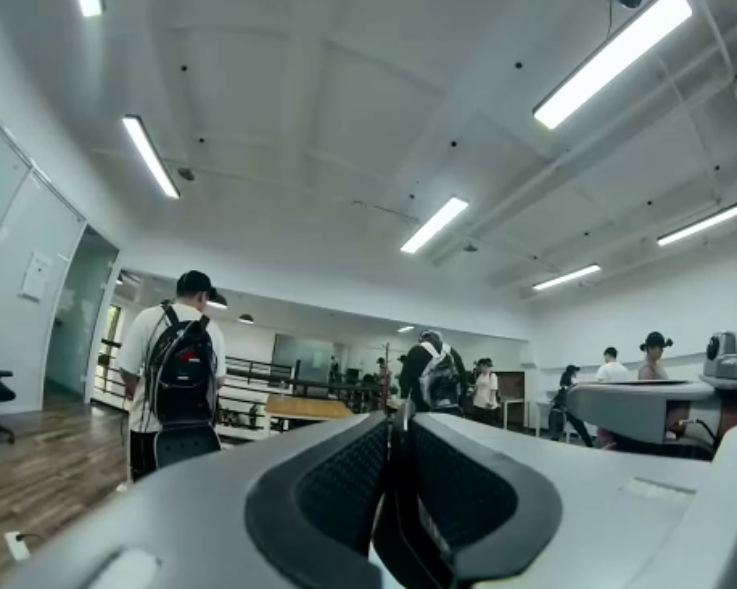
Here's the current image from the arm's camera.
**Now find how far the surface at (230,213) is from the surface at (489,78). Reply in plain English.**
The distance separating the surface at (489,78) and the surface at (230,213) is roughly 4.00 m.

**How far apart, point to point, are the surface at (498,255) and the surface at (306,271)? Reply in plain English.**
A string stretched from the surface at (498,255) to the surface at (306,271) would measure 3.38 m.

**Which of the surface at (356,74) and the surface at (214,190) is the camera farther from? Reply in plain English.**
Comparing the surface at (356,74) with the surface at (214,190), the object at greater depth is the surface at (214,190).

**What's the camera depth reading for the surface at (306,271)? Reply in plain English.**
The surface at (306,271) sits 3.89 m from the camera.

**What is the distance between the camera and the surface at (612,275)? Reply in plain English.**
Relative to the camera, the surface at (612,275) sits at a depth of 3.32 m.

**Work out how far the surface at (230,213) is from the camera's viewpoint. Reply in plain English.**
The surface at (230,213) is at a depth of 3.71 m.

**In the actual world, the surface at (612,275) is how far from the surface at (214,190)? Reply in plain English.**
As the crow flies, the surface at (612,275) to the surface at (214,190) is 7.25 m.

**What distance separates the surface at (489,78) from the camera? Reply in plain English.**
The camera sees the surface at (489,78) at a depth of 1.52 m.

